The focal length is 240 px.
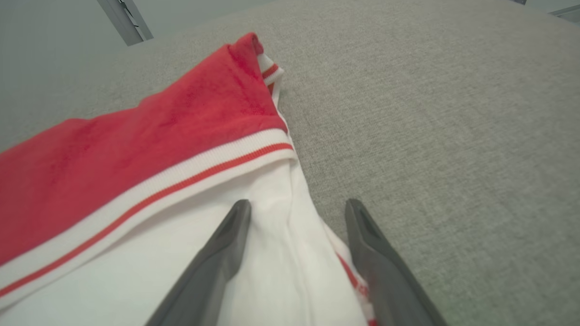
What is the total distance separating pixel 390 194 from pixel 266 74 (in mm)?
90

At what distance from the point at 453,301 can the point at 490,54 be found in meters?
0.155

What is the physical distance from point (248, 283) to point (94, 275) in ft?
0.210

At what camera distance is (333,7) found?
238 mm

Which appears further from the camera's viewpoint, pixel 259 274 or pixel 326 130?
pixel 326 130

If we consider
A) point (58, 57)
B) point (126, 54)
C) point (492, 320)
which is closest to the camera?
point (492, 320)

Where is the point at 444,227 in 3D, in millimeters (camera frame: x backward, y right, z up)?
(-85, 58, -24)

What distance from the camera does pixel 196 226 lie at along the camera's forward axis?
0.097 metres

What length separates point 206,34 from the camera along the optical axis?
0.237 metres

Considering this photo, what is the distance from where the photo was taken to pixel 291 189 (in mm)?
101

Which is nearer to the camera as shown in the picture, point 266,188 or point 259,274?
point 259,274

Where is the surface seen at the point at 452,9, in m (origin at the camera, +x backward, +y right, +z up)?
(-0.201, 0.136, 0.129)

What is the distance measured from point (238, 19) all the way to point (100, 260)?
25.4 centimetres

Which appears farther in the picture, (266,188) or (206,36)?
(206,36)

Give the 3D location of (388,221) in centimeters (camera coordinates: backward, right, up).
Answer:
(-9.0, 3.8, -2.3)

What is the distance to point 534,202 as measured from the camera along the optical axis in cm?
8.6

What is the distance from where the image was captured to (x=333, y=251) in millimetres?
82

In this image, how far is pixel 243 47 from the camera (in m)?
0.121

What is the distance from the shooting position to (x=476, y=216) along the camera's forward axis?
8.6 cm

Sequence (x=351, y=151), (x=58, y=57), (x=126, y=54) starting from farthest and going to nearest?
(x=58, y=57) > (x=126, y=54) > (x=351, y=151)

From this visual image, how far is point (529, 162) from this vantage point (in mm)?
96

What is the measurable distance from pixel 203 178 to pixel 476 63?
16.9cm

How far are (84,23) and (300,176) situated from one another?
68.7 cm
